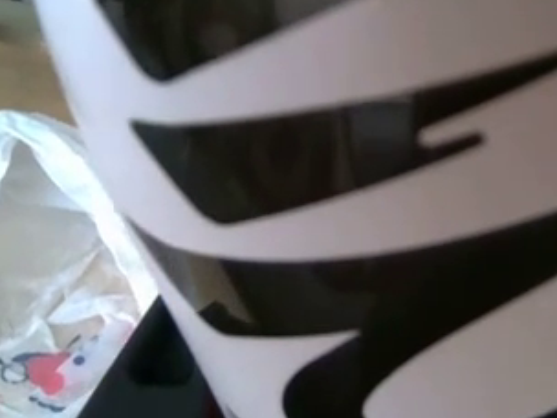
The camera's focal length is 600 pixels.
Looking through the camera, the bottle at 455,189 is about 4.2 centimeters away.
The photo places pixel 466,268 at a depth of 4.6 centimeters.
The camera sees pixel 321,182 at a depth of 4.5 centimeters.
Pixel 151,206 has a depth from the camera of 5.5 centimeters.
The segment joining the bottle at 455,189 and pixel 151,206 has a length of 2.7 centimeters.
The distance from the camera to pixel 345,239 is 4.7 centimeters.
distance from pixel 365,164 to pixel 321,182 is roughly 0.4 centimeters
